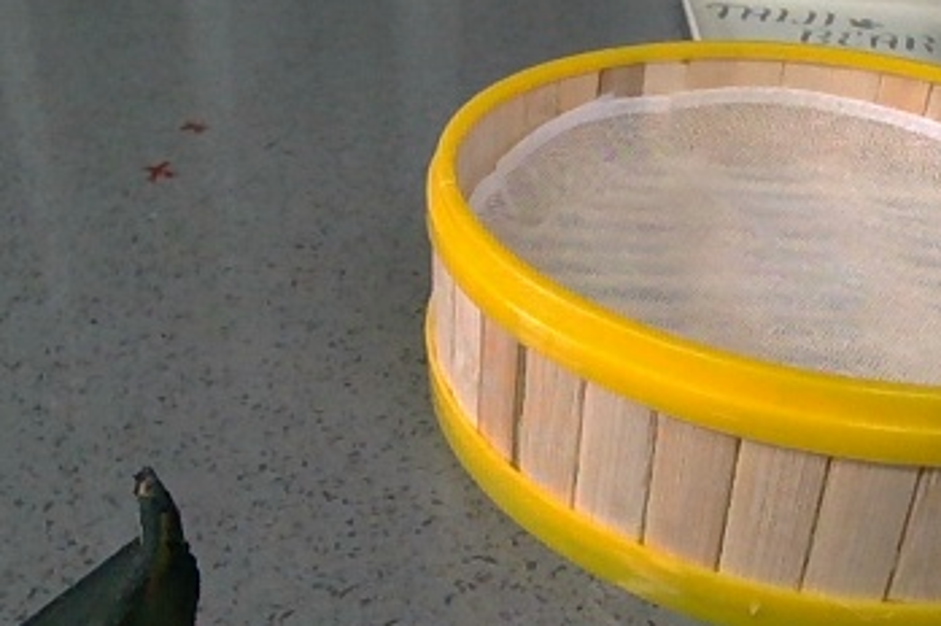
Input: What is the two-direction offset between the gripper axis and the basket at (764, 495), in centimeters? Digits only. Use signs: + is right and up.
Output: (4, -7)
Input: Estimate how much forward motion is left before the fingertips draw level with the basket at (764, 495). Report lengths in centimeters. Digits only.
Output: 10
